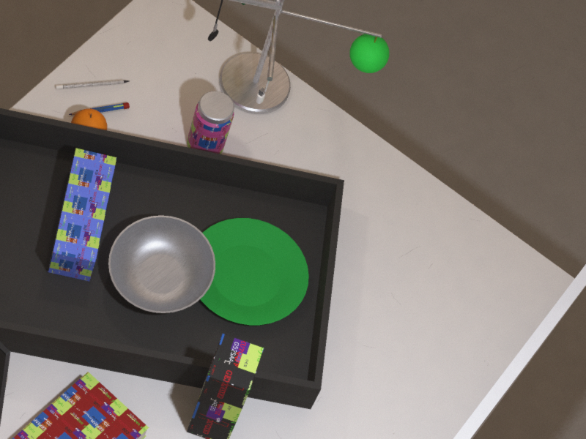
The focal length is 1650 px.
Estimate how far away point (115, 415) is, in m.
2.546
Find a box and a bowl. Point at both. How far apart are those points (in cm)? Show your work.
Box: pixel (82, 215), depth ≈ 267.3 cm
Bowl: pixel (162, 264), depth ≈ 271.3 cm
Gap in the image plane ≈ 14.9 cm
Depth gap = 271.3 - 267.3 = 4.0 cm
Total distance = √(gap in the image plane² + depth gap²) = √(14.9² + 4.0²) = 15.4 cm
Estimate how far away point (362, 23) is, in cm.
400.7
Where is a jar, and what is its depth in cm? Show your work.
Pixel: (211, 122)
Edge pixels: (204, 150), (220, 91)
Span in pixels = √((220 - 204)² + (150 - 91)²) = 61 px
Real span ≈ 10.8 cm
Distance from the camera = focal length · real span / span in pixels = 1650 · 10.8 / 61 = 292.1 cm
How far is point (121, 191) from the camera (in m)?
2.792
